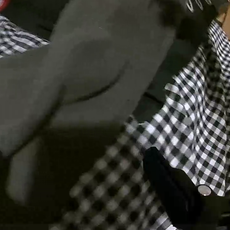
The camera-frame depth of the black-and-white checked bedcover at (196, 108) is twenty-four centimetres.
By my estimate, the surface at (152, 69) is twenty centimetres from the camera.
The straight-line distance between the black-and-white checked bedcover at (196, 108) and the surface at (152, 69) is nine centimetres.
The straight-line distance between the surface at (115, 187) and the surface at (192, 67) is twenty-one centimetres.
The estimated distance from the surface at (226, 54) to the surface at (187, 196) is forty-four centimetres.
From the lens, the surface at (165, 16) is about twenty-one centimetres away.
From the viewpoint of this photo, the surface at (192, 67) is twenty-seven centimetres away.
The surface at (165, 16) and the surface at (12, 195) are twenty-four centimetres apart.
